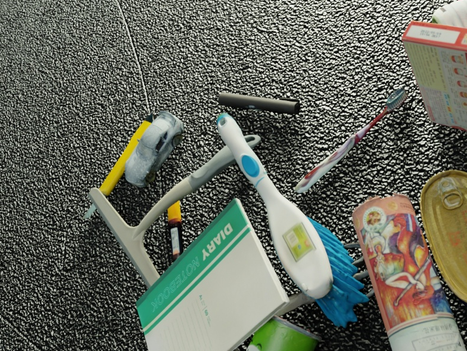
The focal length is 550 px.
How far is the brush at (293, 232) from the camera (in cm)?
64.5
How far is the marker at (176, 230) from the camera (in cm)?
75.3
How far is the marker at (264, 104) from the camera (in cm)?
77.5
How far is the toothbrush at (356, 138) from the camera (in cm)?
68.7
